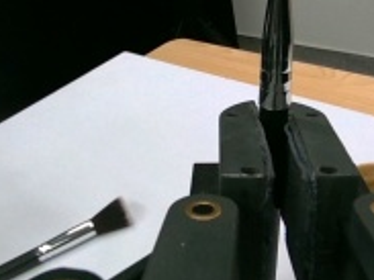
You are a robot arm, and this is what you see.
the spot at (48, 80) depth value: 1426 millimeters.
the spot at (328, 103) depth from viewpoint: 464 millimeters.
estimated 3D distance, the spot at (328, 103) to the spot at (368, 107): 43 millimeters.
